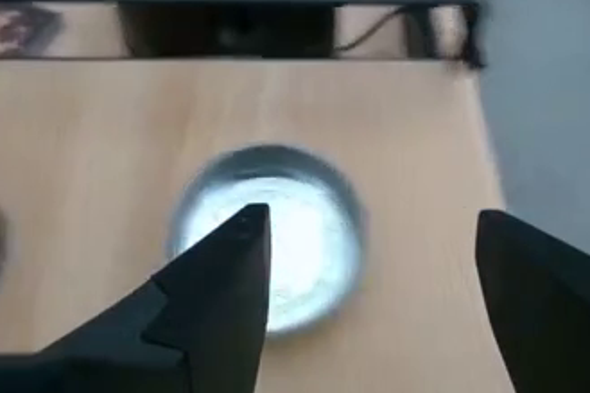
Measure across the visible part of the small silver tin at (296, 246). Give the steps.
Actual span ≈ 5.1 cm
Edge pixels: (202, 173), (351, 290)
Span in pixels = √((351 − 202)² + (290 − 173)²) = 189 px
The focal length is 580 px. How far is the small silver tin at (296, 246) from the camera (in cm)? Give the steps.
Depth = focal length × actual span / span in pixels = 580 × 5.1 / 189 = 15.7 cm
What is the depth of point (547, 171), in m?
1.265
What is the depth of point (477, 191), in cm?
17.2
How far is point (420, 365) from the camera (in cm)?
14.1
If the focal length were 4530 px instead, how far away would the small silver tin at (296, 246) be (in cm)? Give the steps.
Depth = focal length × actual span / span in pixels = 4530 × 5.1 / 189 = 122.2 cm
